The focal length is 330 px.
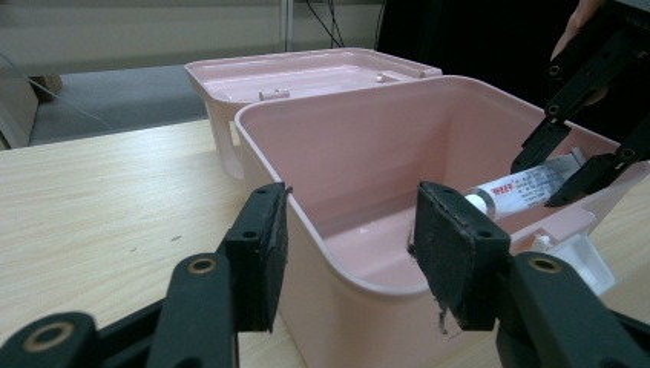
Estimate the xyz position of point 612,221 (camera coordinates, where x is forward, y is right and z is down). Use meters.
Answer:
(0.355, 0.309, 0.040)

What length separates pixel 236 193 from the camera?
33.8cm

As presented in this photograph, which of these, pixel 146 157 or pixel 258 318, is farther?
pixel 146 157

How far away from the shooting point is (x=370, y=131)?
0.276 meters

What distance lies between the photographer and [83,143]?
386 millimetres

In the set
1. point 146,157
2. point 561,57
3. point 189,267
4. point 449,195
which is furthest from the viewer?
point 146,157

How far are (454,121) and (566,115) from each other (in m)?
0.118

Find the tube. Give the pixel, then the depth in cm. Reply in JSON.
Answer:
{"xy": [520, 187], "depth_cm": 19.2}

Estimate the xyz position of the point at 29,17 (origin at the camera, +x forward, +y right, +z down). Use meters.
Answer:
(1.112, -0.991, -0.560)

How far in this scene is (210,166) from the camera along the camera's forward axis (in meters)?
0.372

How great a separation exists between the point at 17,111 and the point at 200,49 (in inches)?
31.20

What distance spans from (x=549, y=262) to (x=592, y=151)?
213 mm

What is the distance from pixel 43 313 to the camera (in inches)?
8.78

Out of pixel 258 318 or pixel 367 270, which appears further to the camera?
pixel 367 270

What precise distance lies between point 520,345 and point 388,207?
0.281 m

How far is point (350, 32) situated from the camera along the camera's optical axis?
1695 mm

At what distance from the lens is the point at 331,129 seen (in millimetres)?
253

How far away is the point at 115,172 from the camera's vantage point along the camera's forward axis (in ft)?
1.145
